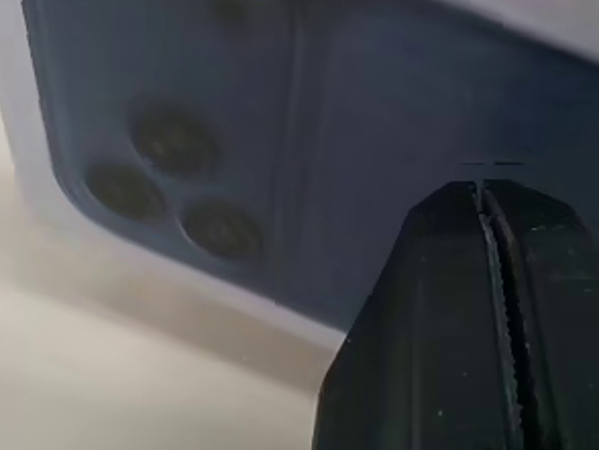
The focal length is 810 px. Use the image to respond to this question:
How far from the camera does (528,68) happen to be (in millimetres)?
85

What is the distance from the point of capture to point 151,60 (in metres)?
0.108

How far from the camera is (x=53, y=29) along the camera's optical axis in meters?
0.112

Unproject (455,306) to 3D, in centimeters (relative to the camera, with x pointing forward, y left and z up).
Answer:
(6.6, -1.3, -0.7)

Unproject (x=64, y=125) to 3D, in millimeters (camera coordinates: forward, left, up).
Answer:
(126, 35, 15)

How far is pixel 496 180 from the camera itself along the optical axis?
0.295 feet

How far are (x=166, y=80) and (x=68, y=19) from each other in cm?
1.5

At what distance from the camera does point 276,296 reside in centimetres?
13.5

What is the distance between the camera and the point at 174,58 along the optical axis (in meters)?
0.105

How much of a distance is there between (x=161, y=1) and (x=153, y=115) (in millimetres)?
20

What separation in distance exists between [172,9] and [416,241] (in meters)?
0.045

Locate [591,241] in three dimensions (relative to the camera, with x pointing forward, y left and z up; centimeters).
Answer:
(7.6, -2.8, -0.2)

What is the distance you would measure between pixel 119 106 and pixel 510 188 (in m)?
0.059

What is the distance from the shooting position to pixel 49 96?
0.124 m

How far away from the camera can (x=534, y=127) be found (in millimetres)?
90

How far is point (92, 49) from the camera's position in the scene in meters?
0.112
